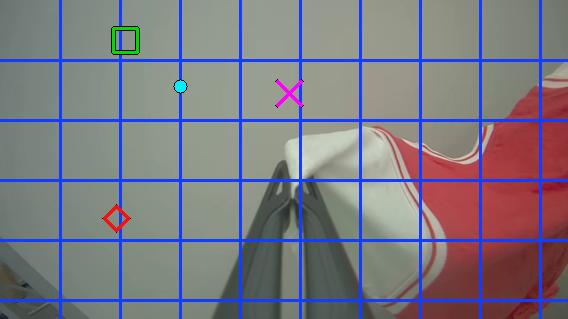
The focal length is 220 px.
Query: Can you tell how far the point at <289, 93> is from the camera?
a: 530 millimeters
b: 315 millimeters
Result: b
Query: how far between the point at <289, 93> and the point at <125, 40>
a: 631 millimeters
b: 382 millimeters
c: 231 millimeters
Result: c
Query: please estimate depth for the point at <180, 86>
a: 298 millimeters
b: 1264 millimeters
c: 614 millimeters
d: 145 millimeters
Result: a
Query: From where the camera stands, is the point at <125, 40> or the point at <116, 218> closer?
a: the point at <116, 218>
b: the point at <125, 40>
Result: b
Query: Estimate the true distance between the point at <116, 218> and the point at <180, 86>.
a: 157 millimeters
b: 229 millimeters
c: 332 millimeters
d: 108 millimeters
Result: b
